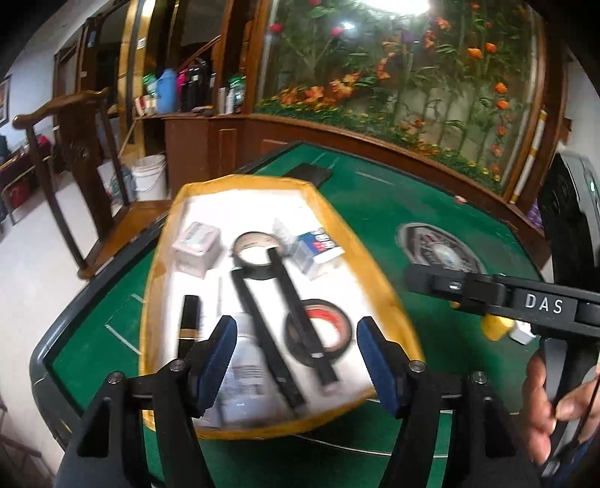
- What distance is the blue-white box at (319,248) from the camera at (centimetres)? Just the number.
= 22.4
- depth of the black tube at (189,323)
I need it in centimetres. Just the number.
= 15.8
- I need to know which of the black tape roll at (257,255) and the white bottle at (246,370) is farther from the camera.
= black tape roll
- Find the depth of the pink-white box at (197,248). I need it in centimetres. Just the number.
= 19.2
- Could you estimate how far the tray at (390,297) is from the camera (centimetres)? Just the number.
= 17.8
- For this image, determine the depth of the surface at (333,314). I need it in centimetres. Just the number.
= 19.4
